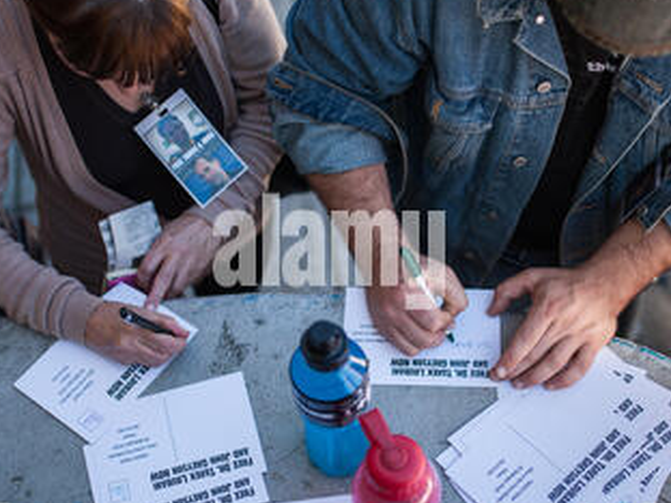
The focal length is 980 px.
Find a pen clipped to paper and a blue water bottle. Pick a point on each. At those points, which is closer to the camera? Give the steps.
Pen clipped to paper: pixel (420, 280), depth: about 98.8 cm
Blue water bottle: pixel (332, 398), depth: about 81.0 cm
Comparison: 81.0 < 98.8
Closer to the camera: blue water bottle
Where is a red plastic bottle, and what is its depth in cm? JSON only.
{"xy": [396, 501], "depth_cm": 77.3}
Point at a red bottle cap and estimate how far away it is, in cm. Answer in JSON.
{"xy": [392, 456], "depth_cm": 77.4}
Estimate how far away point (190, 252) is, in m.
1.136
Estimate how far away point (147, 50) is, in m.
0.963
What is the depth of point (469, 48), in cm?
95.7
